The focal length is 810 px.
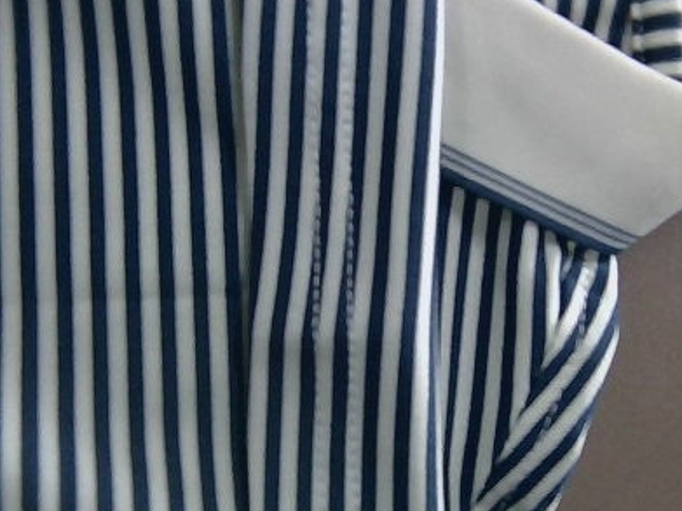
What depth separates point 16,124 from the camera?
152 mm

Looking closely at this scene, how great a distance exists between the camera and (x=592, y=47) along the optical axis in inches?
6.49

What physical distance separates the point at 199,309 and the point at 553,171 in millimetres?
76

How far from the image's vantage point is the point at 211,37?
0.156 metres

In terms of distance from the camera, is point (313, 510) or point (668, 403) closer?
point (313, 510)

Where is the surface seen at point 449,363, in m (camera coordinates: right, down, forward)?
(0.022, 0.022, 0.165)

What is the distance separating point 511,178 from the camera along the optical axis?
0.163 metres

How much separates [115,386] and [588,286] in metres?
0.097

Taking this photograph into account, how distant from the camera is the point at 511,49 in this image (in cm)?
16.4

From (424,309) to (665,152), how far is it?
6.1 centimetres

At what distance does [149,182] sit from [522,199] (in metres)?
0.073

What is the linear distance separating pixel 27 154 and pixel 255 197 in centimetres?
4.2

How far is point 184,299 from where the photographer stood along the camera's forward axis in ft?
0.506

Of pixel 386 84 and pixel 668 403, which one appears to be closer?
pixel 386 84

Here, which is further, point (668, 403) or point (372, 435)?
point (668, 403)

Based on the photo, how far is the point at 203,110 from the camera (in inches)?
6.21

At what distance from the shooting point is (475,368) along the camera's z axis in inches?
6.50

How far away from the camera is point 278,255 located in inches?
6.02

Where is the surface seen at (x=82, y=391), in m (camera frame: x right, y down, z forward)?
(-0.048, 0.025, 0.150)

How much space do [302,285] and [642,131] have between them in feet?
0.250

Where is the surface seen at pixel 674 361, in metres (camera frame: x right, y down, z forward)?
(0.075, 0.024, 0.178)
